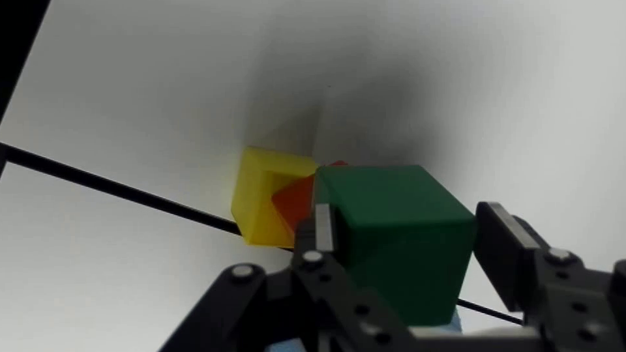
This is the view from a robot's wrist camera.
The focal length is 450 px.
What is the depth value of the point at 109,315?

31.5 cm

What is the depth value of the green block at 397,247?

15.6 cm

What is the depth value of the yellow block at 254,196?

27.0 cm

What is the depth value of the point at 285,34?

28.8 cm

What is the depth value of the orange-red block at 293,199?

25.3 cm

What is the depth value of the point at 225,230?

32.4 cm

